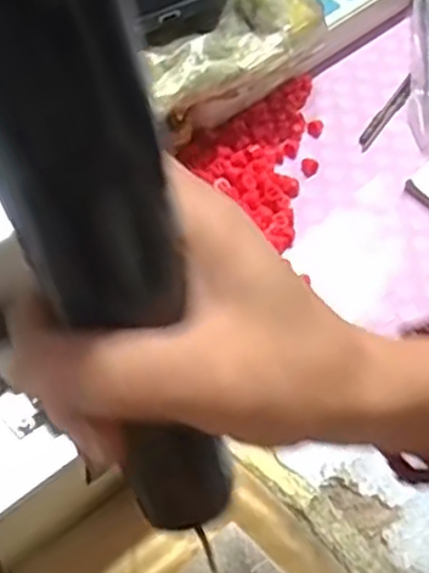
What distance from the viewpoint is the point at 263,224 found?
46.2cm

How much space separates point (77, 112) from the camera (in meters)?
0.148

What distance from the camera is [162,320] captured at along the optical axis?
197mm

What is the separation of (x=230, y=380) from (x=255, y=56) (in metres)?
0.317

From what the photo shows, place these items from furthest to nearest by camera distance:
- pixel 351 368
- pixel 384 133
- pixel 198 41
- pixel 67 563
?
pixel 384 133
pixel 198 41
pixel 67 563
pixel 351 368

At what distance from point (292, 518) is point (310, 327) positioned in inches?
7.57

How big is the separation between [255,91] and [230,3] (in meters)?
0.054

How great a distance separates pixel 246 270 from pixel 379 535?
0.722 ft

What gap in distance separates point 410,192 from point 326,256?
78 mm

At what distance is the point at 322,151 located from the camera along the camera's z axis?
513 mm

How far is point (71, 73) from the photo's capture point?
145 mm

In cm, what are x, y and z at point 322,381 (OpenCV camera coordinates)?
(2.8, 2.4, 20.3)

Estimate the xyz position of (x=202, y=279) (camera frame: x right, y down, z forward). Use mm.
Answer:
(-3, -2, 201)

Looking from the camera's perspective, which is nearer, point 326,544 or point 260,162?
point 326,544

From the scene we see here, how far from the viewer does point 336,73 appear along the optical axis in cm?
56.3

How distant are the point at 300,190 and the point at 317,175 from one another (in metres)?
0.017

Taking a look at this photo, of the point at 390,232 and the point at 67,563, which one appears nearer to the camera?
the point at 67,563

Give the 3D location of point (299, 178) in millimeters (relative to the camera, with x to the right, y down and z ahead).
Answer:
(54, -68, 498)

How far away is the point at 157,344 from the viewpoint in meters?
0.185

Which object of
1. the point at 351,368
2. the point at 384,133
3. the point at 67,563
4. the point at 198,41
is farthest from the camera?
the point at 384,133

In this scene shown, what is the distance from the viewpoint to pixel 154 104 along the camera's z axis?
1.446 feet

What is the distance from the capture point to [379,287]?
0.456 metres

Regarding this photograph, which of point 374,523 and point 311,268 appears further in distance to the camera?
point 311,268
